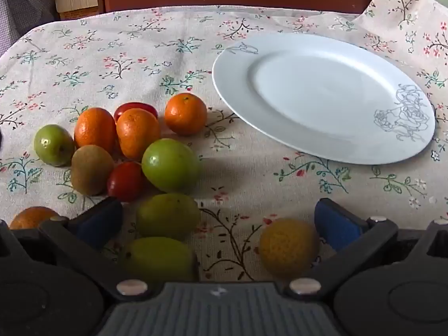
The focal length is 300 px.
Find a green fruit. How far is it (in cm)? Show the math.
Position in the image: (170, 165)
Opposite edges: (146, 149), (195, 182)
Size in the image = √((195 - 146)² + (182 - 149)²) = 59 px
True size ≈ 3.3 cm
Depth = focal length × true size / size in the image = 300 × 3.3 / 59 = 16.8 cm
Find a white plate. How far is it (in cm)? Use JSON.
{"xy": [324, 97], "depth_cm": 24.1}
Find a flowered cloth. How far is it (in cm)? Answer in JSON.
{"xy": [416, 29], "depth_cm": 31.6}
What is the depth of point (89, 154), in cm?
15.6
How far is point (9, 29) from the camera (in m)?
0.430
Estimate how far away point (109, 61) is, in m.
0.299
